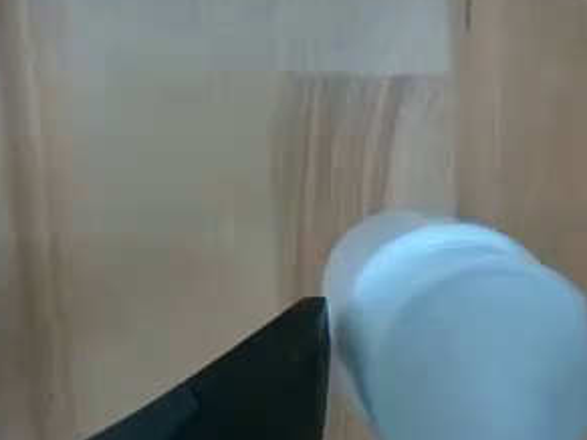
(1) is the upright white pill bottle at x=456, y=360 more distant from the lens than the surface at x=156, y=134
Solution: nope
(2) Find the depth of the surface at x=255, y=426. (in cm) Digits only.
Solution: 6.8
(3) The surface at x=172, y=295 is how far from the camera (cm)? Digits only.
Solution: 16.0
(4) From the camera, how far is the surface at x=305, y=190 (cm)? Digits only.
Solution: 15.9
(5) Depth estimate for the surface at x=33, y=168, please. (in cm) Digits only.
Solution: 15.7
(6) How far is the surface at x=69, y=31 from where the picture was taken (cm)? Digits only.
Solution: 15.4
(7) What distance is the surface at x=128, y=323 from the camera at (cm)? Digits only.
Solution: 16.0
